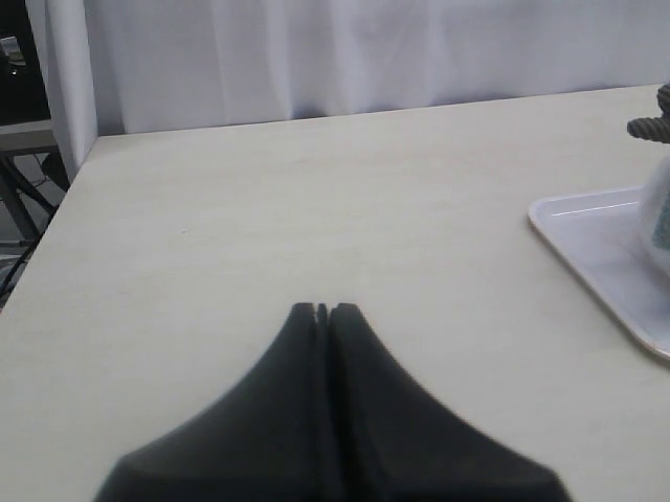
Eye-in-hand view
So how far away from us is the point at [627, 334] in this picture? It's 33.7 centimetres away.
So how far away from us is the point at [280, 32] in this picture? It's 62.0 centimetres away.
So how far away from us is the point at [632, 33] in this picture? It's 65.9 centimetres away.
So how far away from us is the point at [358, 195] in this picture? It's 51.3 centimetres away.
